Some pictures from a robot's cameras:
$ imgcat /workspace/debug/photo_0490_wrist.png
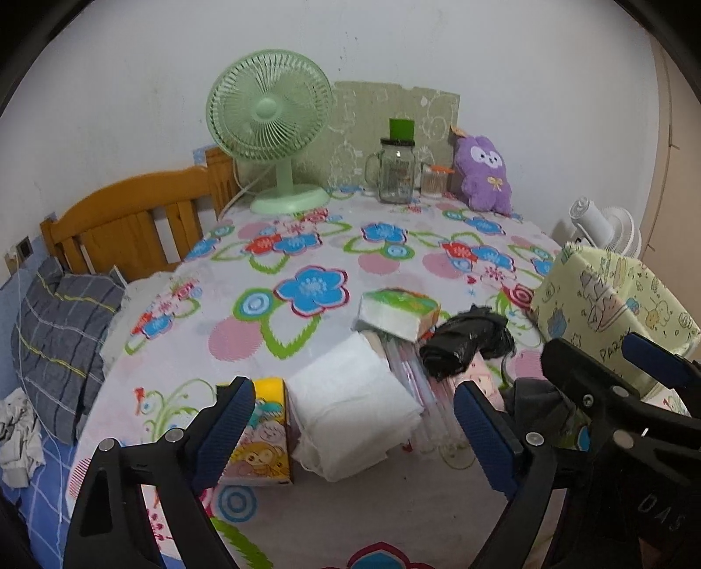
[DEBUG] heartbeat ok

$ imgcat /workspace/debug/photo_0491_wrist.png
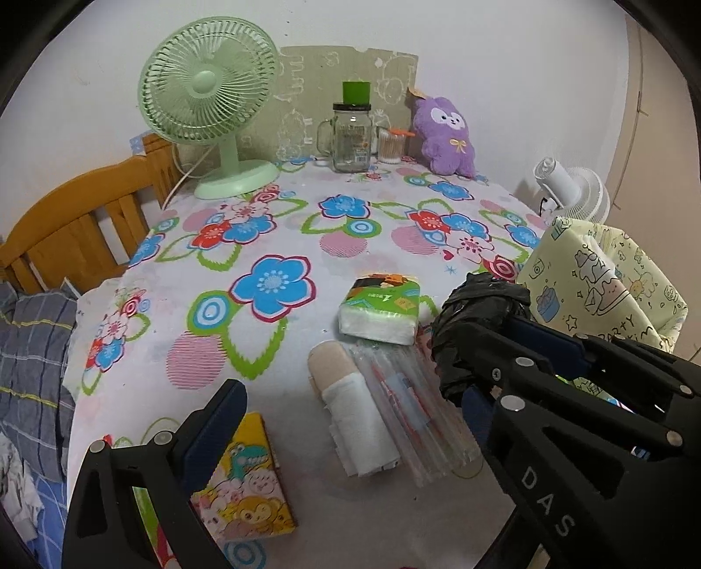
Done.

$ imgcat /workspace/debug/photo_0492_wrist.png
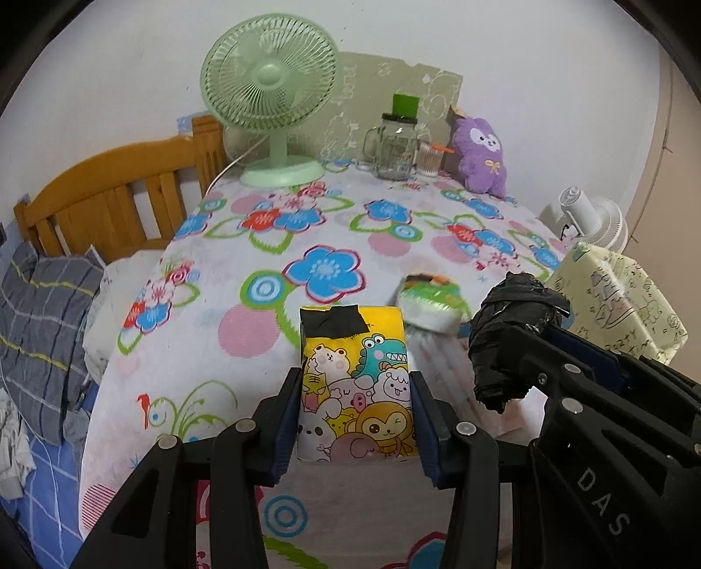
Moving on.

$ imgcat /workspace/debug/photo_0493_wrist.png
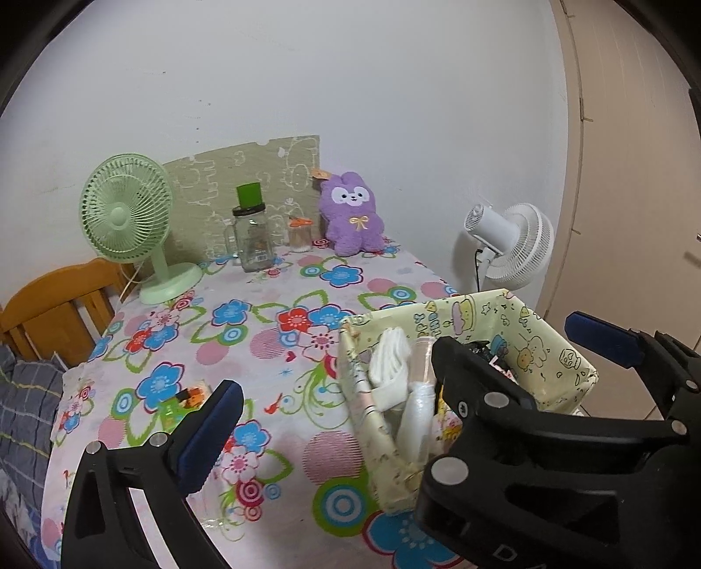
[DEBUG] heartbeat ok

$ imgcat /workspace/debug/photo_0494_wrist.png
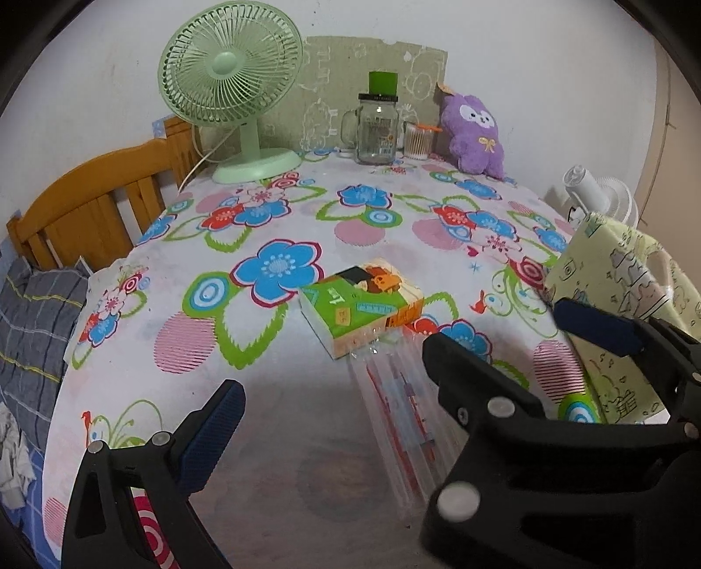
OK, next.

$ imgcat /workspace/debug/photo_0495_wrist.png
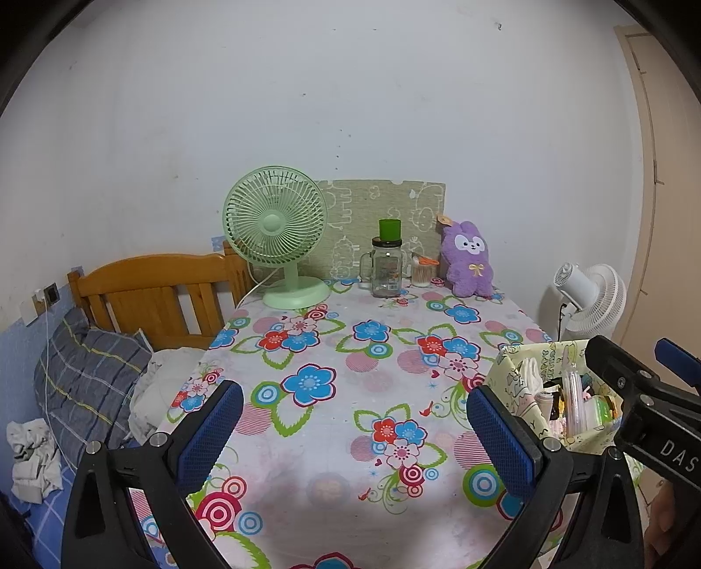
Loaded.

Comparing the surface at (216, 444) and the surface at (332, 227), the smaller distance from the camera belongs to the surface at (216, 444).
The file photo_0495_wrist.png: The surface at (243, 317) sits 58.1 cm from the camera.
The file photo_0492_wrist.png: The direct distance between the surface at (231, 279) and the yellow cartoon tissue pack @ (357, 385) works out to 21.0 cm.
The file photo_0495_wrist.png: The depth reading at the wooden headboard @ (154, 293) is 73.9 cm.
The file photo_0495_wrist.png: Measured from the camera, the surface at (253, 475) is 24.5 cm away.
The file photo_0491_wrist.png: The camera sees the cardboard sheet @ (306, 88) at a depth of 43.4 cm.
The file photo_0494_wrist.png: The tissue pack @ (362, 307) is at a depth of 16.6 cm.
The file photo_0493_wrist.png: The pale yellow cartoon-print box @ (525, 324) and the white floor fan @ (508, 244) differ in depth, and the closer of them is the pale yellow cartoon-print box.
